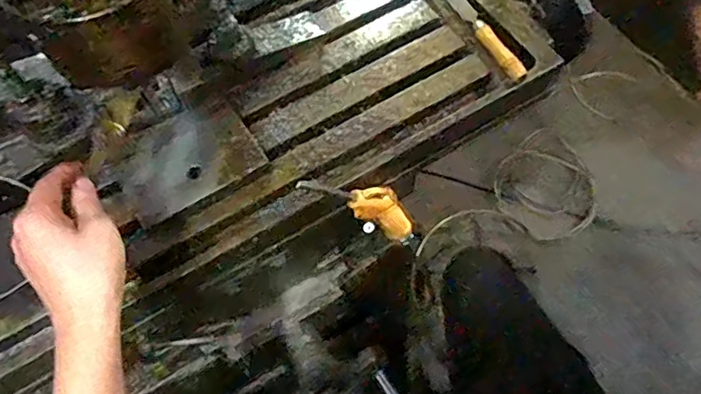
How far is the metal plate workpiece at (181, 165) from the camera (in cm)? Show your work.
Edges: (122, 196), (246, 128)
True span: about 13.6 cm
Span in pixels = sqrt((246 - 122)^2 + (196 - 128)^2) = 141 px
Focal length: about 550 px
Distance = focal length * true span / span in pixels = 550 * 13.6 / 141 = 53.0 cm
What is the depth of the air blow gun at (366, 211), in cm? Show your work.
Edges: (296, 186), (414, 222)
True span: about 12.7 cm
Span in pixels = sqrt((414 - 296)^2 + (222 - 186)^2) = 123 px
Distance = focal length * true span / span in pixels = 550 * 12.7 / 123 = 56.8 cm
